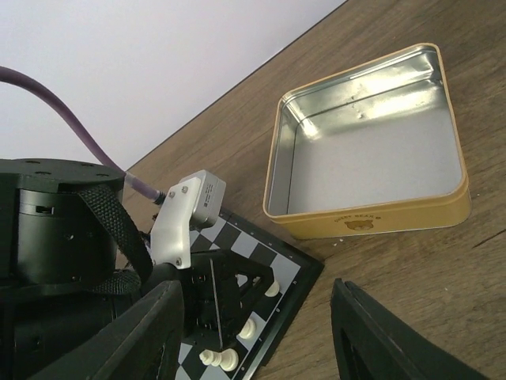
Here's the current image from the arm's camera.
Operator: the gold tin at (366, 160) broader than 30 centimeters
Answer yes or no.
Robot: No.
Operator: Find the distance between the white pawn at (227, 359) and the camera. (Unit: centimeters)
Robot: Approx. 29.4 centimeters.
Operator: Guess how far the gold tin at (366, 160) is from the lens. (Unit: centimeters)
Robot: Approx. 34.8 centimeters.
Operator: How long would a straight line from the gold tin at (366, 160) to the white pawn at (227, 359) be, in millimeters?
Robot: Approx. 255 millimeters.
